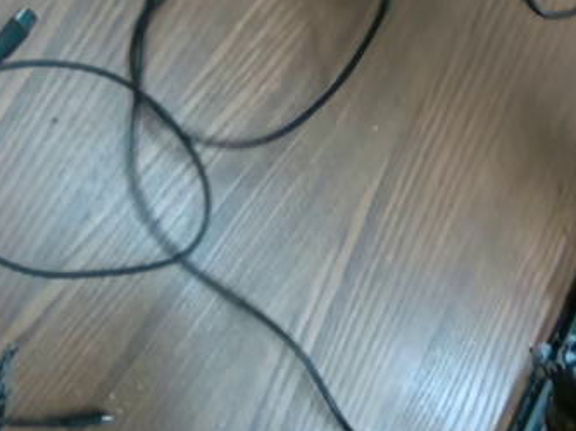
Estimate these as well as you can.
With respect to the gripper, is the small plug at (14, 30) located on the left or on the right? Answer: Left for the small plug at (14, 30).
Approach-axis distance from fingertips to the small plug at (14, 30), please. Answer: 34.1 cm.
